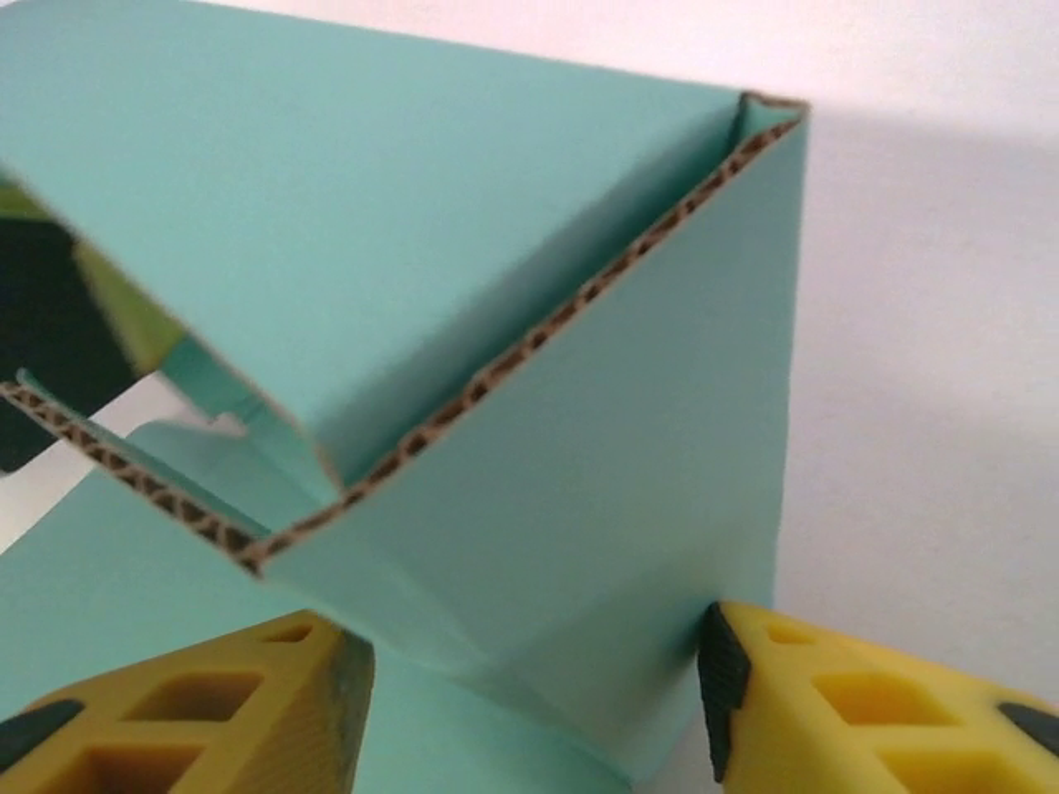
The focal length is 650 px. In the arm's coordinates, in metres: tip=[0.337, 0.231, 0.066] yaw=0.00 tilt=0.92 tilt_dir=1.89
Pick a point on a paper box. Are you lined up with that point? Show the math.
Paper box: pixel (579, 497)
Spot straight below the gripper: (630, 649)
Offset right in the picture ≈ 0.019 m, after correcting for the viewing angle (in raw pixels, the point is left of the landing spot)
Offset up in the picture ≈ 0.011 m
Picture right, in the arm's axes = (cos(yaw), sin(yaw)) = (cos(0.00), sin(0.00)) = (1.000, 0.000)
Picture up, in the arm's axes = (-sin(yaw), cos(yaw)) = (0.000, 1.000)
Move = offset right × picture right + offset up × picture up = 0.019 × (1.000, 0.000) + 0.011 × (0.000, 1.000) = (0.019, 0.011) m
New position = tip + move = (0.337, 0.231) + (0.019, 0.011) = (0.356, 0.242) m
Distance to move = √(0.019² + 0.011²) = 0.022 m
Lined up (within 0.02 m)? 0.022 ≥ 0.02, so no
